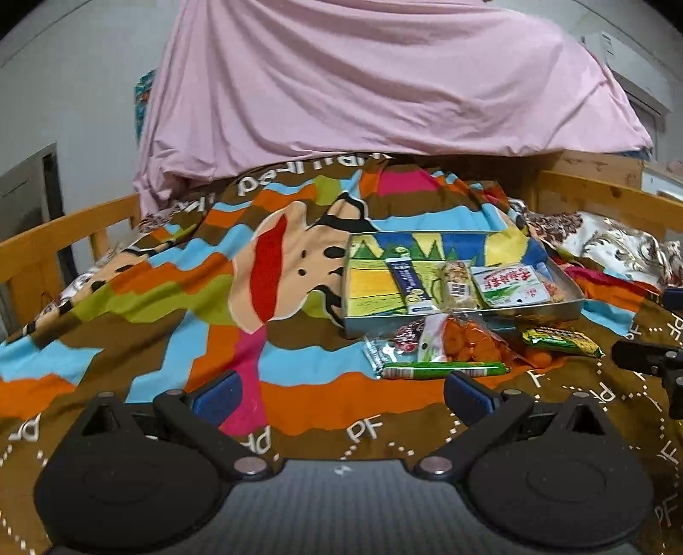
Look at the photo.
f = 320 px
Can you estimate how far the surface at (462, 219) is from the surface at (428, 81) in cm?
The real-world distance between the surface at (428, 81) and the surface at (462, 219) is approximately 39.2 cm.
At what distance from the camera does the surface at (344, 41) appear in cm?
The photo places the surface at (344, 41) at a depth of 68.1 cm.
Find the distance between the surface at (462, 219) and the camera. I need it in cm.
The camera sees the surface at (462, 219) at a depth of 62.0 cm.
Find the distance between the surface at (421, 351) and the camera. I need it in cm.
From the viewpoint of this photo, the surface at (421, 351) is 34.4 cm away.
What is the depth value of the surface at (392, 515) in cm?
The range from the camera to the surface at (392, 515) is 4.5 cm.
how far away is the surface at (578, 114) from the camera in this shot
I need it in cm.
The surface at (578, 114) lies at roughly 58.3 cm from the camera.
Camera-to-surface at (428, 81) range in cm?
The surface at (428, 81) has a depth from the camera of 65.6 cm.
